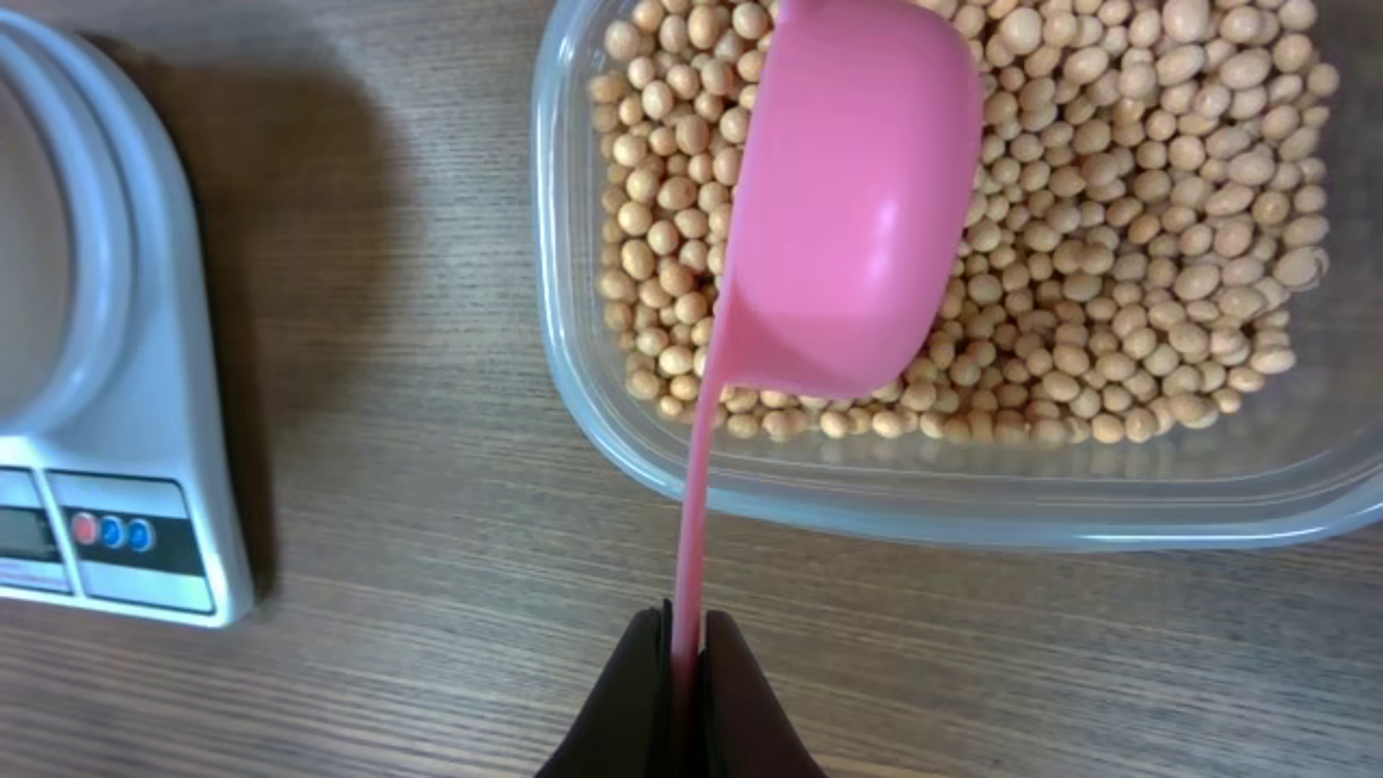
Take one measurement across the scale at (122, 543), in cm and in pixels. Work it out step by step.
Real size ~ 19.8 cm
Edge pixels: (126, 78), (126, 614)
Size in pixels = 614 - 78 = 536 px
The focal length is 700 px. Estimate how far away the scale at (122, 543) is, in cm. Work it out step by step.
Distance = focal length * real size / size in pixels = 700 * 19.8 / 536 = 25.9 cm
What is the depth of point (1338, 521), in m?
0.109
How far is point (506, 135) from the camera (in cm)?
21.4
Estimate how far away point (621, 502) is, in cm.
22.2
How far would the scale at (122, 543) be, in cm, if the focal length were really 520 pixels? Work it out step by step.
Distance = focal length * real size / size in pixels = 520 * 19.8 / 536 = 19.2 cm
